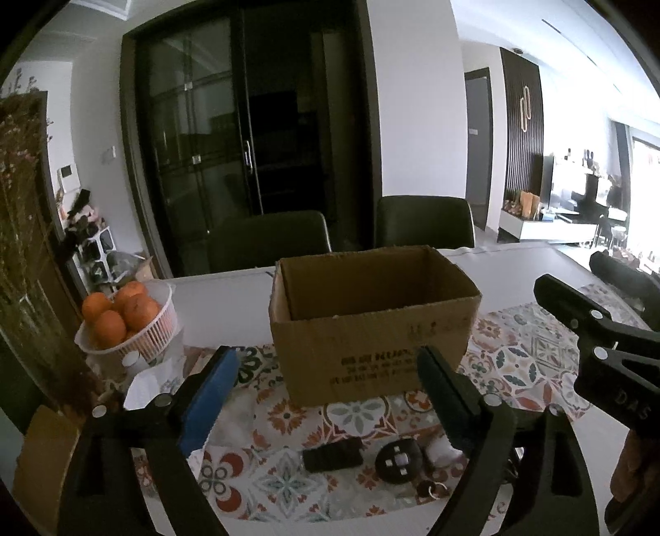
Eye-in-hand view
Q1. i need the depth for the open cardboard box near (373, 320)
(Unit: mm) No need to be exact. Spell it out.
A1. two hundred thirty-two millimetres

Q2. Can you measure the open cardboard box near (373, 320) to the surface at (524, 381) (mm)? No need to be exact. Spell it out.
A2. two hundred ninety-six millimetres

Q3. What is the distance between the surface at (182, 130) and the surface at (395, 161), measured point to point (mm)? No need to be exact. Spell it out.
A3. one thousand three hundred six millimetres

